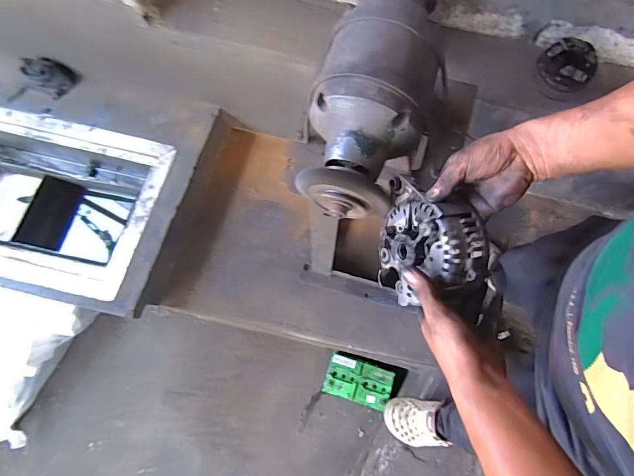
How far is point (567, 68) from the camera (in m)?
0.97
